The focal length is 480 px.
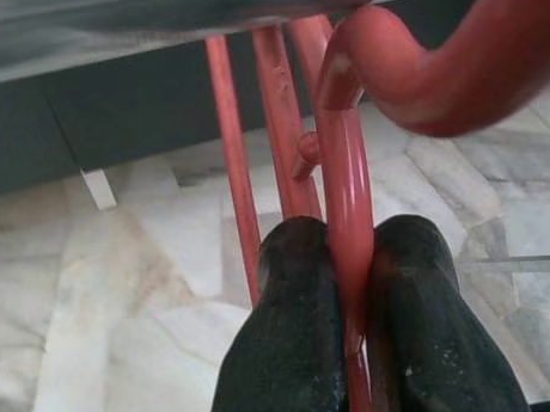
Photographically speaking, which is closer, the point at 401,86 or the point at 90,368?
the point at 401,86

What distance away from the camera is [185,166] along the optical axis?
111.5cm

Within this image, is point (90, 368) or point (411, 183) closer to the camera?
point (90, 368)

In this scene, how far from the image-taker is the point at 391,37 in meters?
0.067

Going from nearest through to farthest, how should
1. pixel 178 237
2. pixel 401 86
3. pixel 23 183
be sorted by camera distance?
pixel 401 86 < pixel 23 183 < pixel 178 237

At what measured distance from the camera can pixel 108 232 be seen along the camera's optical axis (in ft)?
3.300

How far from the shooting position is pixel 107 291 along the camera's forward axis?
0.926m

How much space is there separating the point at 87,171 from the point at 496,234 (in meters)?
0.827

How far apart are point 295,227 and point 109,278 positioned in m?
0.924

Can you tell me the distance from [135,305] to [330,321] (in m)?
0.903

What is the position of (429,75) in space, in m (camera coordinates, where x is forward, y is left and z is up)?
(0.059, -0.019, 0.016)

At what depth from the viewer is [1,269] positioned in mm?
956

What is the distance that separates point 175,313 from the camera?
0.901 metres

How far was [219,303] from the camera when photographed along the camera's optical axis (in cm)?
91.2

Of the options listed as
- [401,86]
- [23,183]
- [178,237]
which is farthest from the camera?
[178,237]

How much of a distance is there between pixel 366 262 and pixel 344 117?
2.5 cm

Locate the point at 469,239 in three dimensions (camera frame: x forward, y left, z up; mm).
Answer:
(1003, -422, -73)

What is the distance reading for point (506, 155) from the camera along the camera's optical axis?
3.781ft

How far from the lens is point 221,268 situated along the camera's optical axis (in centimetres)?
95.8

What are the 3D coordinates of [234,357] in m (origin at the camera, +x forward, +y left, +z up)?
(0.063, 0.005, -0.020)

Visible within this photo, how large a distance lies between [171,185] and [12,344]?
16.97 inches

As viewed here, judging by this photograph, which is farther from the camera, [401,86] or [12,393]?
[12,393]

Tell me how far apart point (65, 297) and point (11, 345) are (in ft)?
0.382
